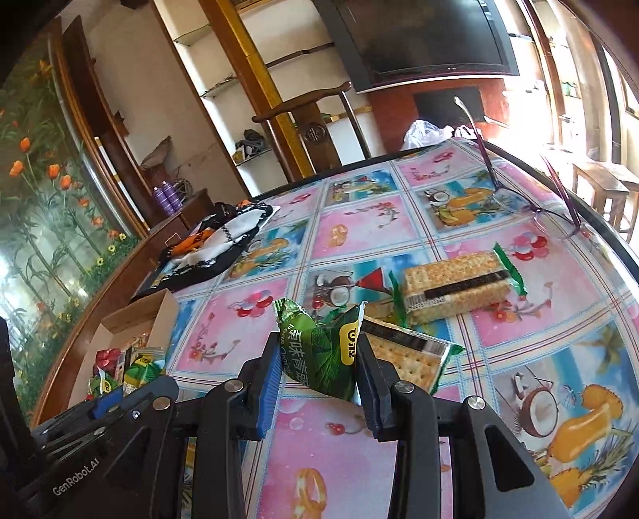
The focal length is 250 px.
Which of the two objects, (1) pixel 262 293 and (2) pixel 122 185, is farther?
(2) pixel 122 185

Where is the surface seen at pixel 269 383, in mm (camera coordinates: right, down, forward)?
(-17, 40, 85)

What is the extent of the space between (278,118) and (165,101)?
88.8cm

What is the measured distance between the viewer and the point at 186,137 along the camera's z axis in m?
1.349

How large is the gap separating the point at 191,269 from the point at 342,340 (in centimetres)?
34.7

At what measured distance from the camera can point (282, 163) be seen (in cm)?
100.4

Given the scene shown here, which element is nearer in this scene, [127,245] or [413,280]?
[413,280]

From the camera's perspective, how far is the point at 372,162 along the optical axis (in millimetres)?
502

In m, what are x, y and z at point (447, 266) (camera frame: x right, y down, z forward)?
(0.108, -0.007, 0.180)

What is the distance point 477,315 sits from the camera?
157mm

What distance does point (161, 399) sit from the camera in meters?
0.066

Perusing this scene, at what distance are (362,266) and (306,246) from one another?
0.098 meters

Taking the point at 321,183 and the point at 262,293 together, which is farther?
the point at 321,183

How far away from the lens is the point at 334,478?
0.365 feet

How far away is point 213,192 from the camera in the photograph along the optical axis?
5.307 feet

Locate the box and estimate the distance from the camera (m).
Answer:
[136, 315], 0.326 m

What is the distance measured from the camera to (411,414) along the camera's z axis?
0.209ft

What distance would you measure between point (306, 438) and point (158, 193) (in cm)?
160.4
